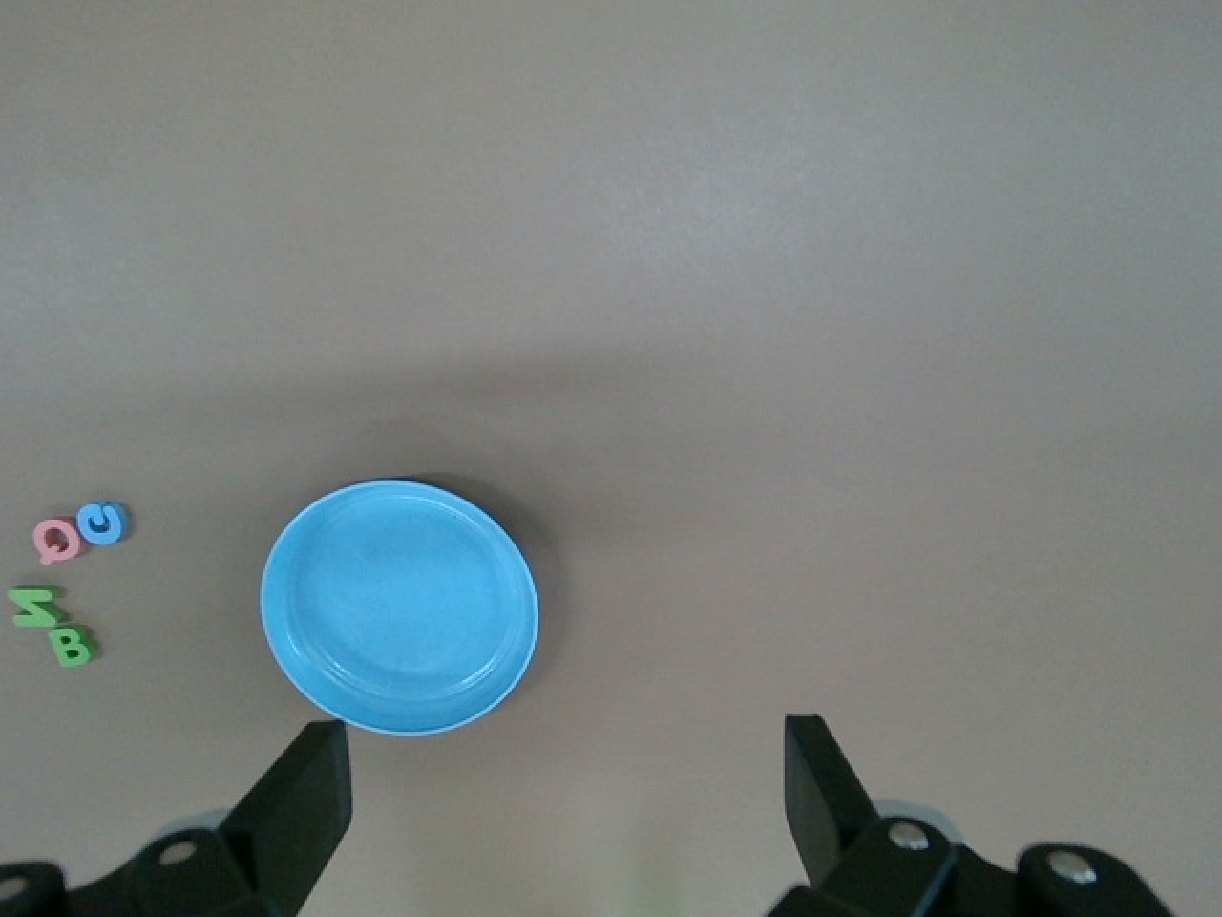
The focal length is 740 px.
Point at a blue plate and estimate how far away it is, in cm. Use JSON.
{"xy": [401, 602], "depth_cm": 54.8}
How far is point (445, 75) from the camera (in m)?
0.47
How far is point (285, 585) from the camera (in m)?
0.53
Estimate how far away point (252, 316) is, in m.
0.50
